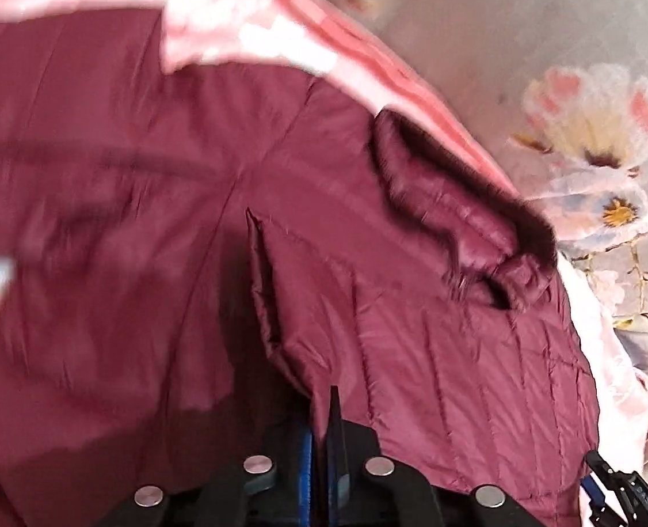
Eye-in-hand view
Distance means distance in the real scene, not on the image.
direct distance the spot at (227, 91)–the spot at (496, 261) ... 0.268 meters
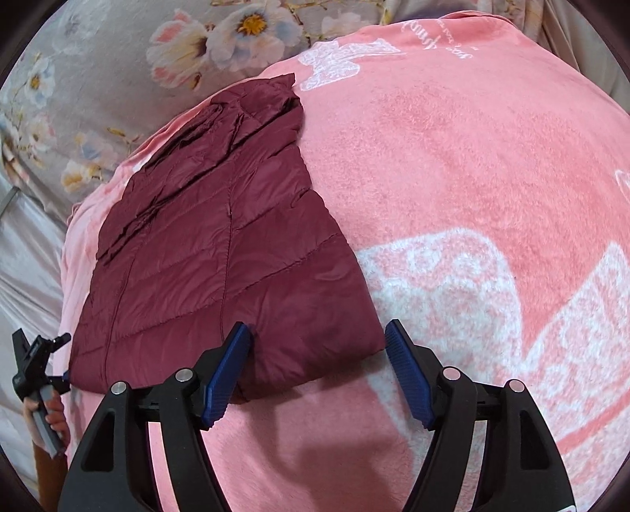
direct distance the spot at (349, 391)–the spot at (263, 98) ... 0.384 meters
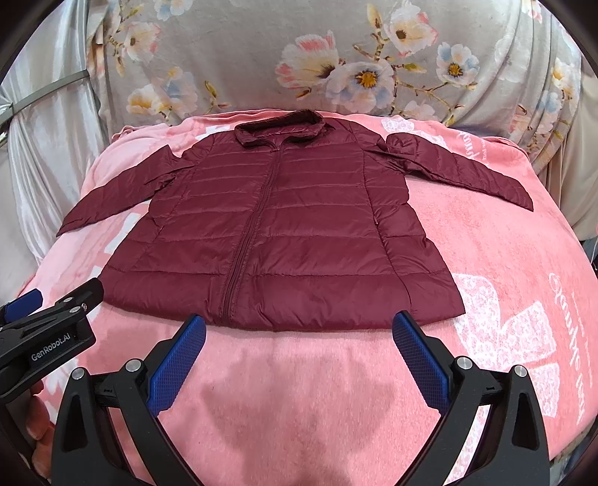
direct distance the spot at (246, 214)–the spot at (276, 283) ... 0.144 meters
